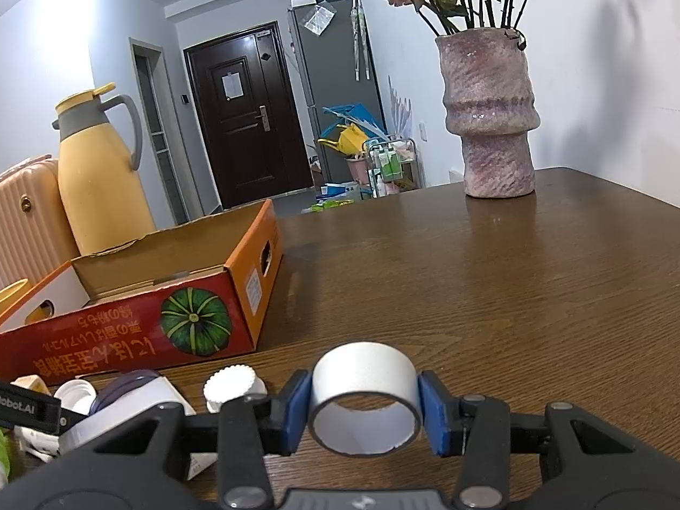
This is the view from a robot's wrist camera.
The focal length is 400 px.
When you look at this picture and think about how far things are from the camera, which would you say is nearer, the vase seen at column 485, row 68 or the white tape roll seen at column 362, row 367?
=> Between the white tape roll seen at column 362, row 367 and the vase seen at column 485, row 68, the nearer to the camera turns out to be the white tape roll.
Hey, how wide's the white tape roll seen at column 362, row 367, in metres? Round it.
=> The white tape roll seen at column 362, row 367 is approximately 0.03 m in width.
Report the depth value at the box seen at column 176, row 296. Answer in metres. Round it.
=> The box seen at column 176, row 296 lies at roughly 0.27 m from the camera.
